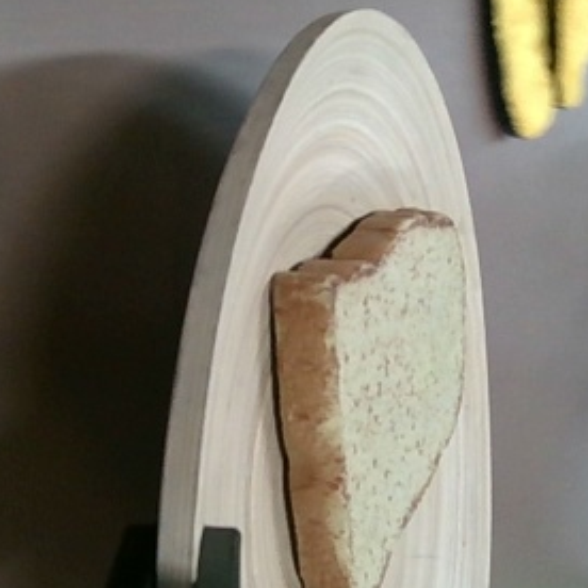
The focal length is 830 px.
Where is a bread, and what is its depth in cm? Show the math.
Pixel: (367, 318)
Edge pixels: (364, 217), (380, 583)
Apparent span = √((380 - 364)² + (583 - 217)²) = 366 px
True span ≈ 10.8 cm
Depth = focal length × true span / apparent span = 830 × 10.8 / 366 = 24.5 cm
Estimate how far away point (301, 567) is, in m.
0.227
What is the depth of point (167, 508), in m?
0.146
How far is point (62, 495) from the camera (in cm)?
23.4
